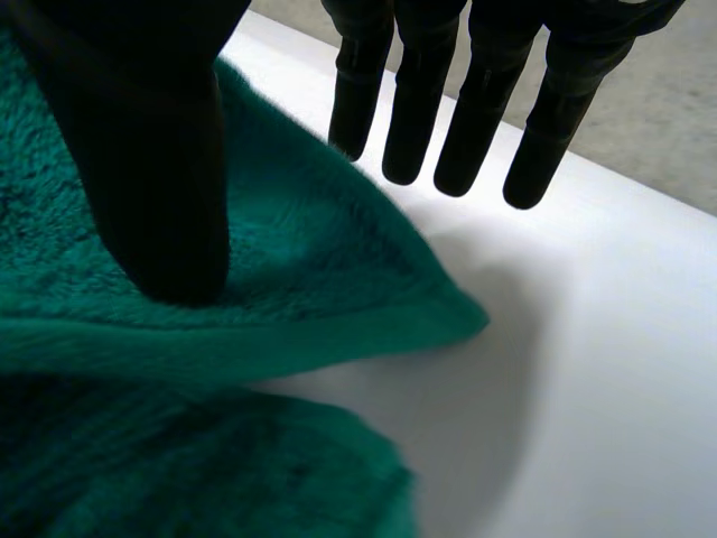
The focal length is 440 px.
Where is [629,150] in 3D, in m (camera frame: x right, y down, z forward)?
(0.269, -0.112, 0.428)

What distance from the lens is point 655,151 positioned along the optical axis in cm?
41.6

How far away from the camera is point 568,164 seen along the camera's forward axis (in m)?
0.39

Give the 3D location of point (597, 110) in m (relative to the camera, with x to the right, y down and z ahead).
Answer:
(0.241, -0.154, 0.434)

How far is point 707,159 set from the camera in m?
0.40

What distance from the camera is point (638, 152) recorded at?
0.42m

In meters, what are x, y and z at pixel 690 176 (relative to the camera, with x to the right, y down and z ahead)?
(0.312, -0.082, 0.406)

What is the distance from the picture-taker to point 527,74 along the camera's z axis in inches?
18.19

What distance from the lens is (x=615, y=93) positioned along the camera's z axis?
1.384ft

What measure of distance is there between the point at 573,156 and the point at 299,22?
0.42 meters

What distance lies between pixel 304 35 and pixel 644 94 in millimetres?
421

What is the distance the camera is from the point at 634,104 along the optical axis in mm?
415

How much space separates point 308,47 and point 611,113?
361 millimetres

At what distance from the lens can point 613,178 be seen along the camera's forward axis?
15.60 inches

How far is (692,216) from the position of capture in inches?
14.81
